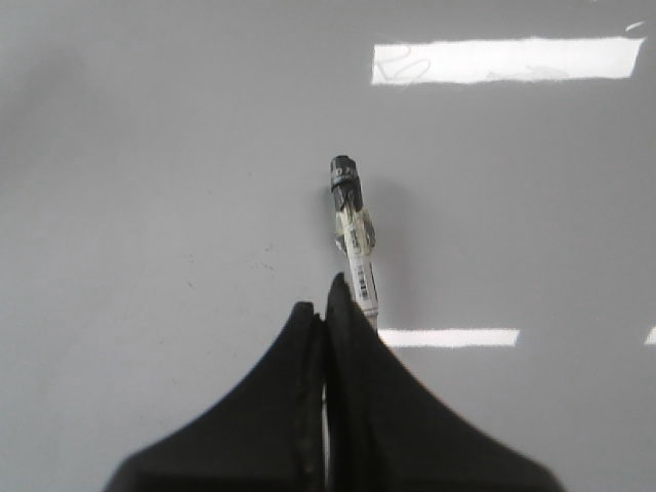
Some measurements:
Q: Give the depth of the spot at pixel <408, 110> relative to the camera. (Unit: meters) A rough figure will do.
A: 0.41
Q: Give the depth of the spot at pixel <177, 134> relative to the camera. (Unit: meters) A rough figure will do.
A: 0.40
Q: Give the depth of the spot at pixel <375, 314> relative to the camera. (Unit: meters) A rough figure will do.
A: 0.35
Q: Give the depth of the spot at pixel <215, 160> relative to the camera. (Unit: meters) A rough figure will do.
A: 0.39
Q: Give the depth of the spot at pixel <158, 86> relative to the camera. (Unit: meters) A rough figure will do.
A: 0.41
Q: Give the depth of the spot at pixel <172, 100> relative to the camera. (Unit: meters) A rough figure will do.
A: 0.41
